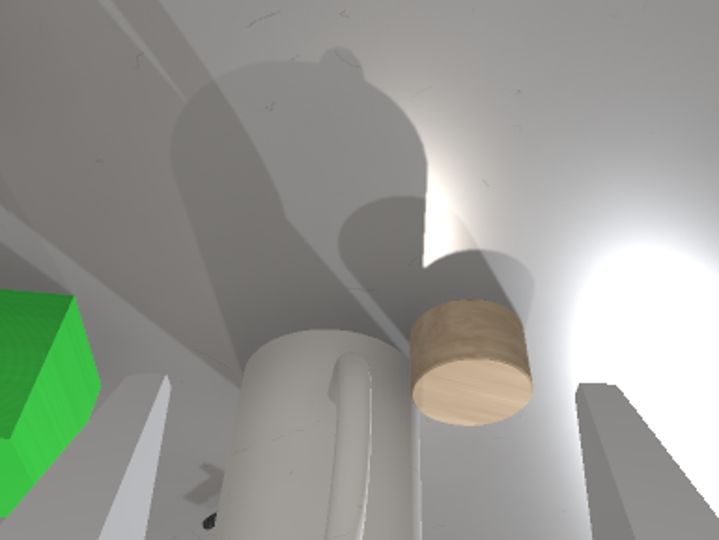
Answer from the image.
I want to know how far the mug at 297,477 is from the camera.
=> 0.220 metres.
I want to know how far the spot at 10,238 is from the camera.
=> 0.231 metres.
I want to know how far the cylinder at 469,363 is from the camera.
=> 0.228 metres.
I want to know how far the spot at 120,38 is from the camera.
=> 0.177 metres.
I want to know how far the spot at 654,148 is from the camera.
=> 0.193 metres.
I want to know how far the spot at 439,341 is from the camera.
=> 0.236 metres.
